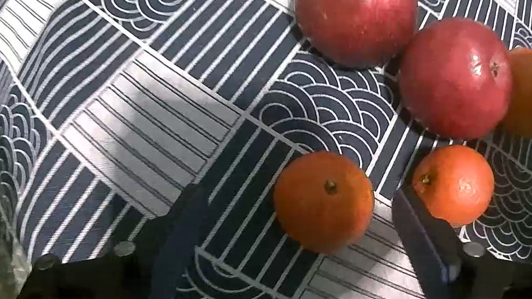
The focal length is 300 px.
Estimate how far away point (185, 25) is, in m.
0.171
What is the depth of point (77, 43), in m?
0.145
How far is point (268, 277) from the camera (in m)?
0.133
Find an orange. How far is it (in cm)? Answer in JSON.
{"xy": [323, 198], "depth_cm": 11.4}
